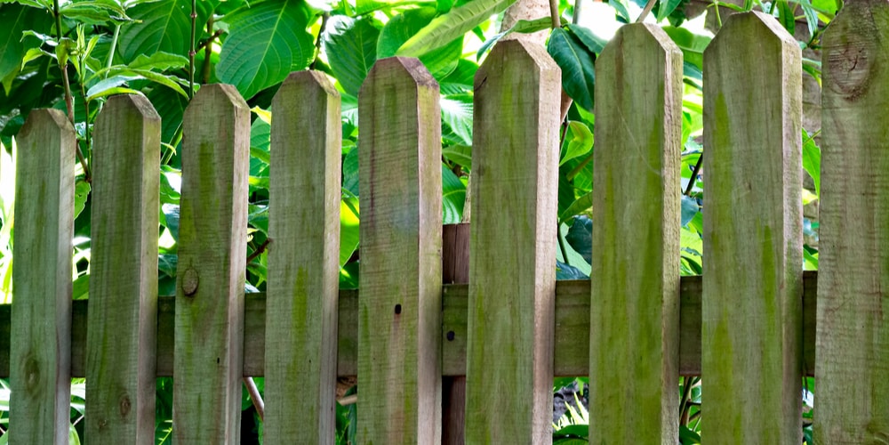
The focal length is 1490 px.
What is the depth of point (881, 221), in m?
1.442
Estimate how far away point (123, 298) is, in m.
1.728
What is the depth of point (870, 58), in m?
1.458
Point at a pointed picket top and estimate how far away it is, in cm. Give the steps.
Pixel: (512, 52)
Edges: (478, 67), (548, 54)
Apparent size = √((548 − 478)² + (67 − 54)²) = 71 px
Physical size ≈ 7.5 cm
Distance = focal length × physical size ÷ apparent size = 1490 × 7.5 ÷ 71 = 157.4 cm
